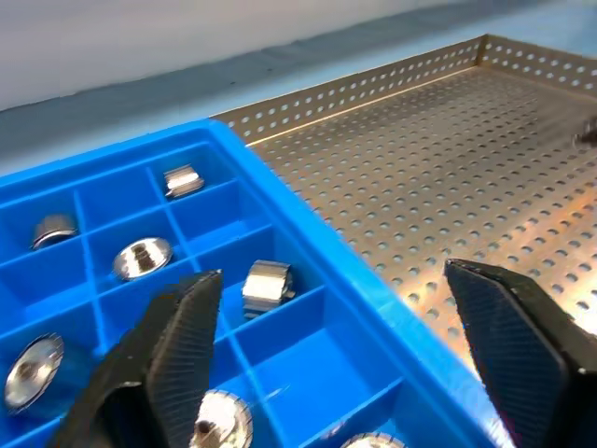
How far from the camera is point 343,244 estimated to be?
0.605ft

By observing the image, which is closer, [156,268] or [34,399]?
[34,399]

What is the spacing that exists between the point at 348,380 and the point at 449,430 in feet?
0.21

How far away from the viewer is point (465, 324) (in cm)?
9.6

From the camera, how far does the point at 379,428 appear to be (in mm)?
166

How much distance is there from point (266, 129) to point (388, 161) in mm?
137

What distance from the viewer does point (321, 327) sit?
0.21m

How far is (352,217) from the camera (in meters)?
0.29

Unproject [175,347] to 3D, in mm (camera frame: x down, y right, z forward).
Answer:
(23, -24, 70)

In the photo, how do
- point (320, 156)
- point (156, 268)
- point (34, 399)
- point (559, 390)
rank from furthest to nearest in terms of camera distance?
point (320, 156)
point (156, 268)
point (34, 399)
point (559, 390)

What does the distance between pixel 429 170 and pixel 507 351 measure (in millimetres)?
273

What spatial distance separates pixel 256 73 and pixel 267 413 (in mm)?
487

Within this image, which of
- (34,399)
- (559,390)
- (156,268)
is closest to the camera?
(559,390)

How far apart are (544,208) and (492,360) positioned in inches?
9.89

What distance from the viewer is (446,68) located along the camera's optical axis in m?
0.48

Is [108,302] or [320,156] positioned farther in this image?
[320,156]

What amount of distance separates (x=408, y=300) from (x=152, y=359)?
7.62 inches

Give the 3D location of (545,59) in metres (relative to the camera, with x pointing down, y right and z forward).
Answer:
(-0.200, 0.294, 0.437)

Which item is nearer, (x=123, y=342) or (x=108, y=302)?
(x=123, y=342)

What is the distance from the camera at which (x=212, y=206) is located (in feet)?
0.85

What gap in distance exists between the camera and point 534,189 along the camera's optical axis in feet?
0.98

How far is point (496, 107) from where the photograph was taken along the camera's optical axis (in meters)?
0.40

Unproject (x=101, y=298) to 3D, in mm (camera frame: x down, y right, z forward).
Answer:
(38, -104, 192)
